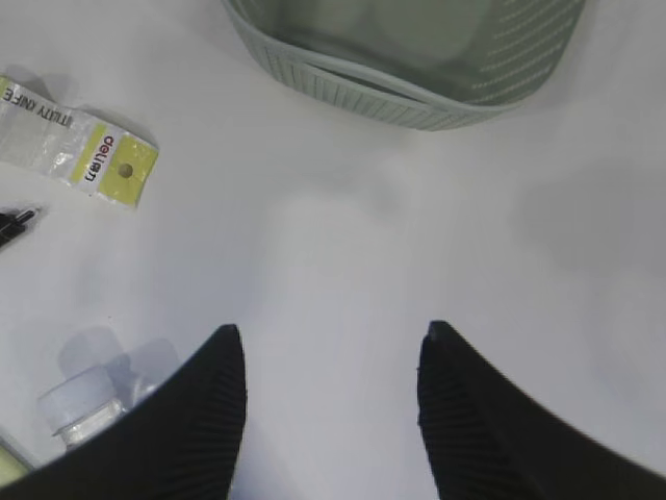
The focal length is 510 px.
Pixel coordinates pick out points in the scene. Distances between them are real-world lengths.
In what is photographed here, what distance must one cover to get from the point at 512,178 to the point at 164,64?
209 millimetres

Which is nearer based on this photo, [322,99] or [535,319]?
[322,99]

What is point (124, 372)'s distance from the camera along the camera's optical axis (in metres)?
0.276

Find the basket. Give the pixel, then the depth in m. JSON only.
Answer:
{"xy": [416, 99], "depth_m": 0.202}

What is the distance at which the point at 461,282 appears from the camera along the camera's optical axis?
29.4 cm

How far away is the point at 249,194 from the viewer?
0.287m

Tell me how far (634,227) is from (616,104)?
0.074 metres

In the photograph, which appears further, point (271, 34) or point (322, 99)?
point (271, 34)

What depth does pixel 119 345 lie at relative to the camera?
277 mm

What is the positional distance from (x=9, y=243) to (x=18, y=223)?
1.4 centimetres

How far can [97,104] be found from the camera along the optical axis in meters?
0.283

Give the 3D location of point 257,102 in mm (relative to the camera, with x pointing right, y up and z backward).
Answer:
(-44, 72, -290)

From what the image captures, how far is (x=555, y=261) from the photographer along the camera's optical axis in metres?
0.299

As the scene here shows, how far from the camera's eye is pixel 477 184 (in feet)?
0.977

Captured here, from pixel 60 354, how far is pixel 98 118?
0.127 meters

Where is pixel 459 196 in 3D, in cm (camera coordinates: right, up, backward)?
(7.2, 2.0, -29.7)

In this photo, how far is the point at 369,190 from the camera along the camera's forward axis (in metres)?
0.293
